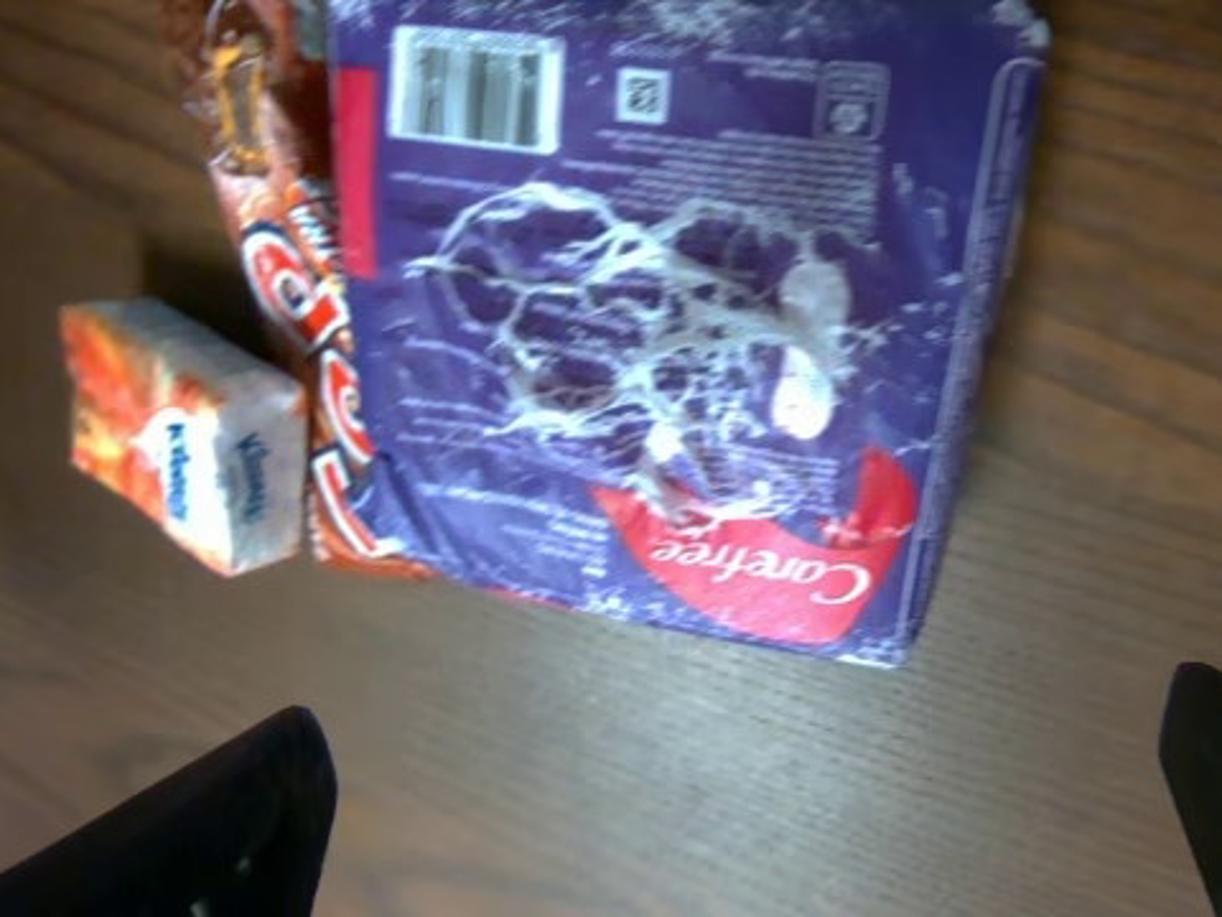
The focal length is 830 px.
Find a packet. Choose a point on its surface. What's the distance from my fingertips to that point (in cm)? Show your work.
Where the fingertips would meet: pixel (718, 758), depth ≈ 9.5 cm
Packet: pixel (187, 411), depth ≈ 19.9 cm
Ahead = object depth - fingertip depth = 19.9 - 9.5 = 10.4 cm
Right of the fingertips ≈ -12.9 cm
Down from the fingertips ≈ -4.5 cm
Straight-line distance = sqrt(ahead^2 + right^2 + down^2) = sqrt(10.4^2 + (-12.9)^2 + (-4.5)^2) = 17.2 cm
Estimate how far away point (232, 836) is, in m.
0.077
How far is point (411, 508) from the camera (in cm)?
17.0
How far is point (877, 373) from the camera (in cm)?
13.8
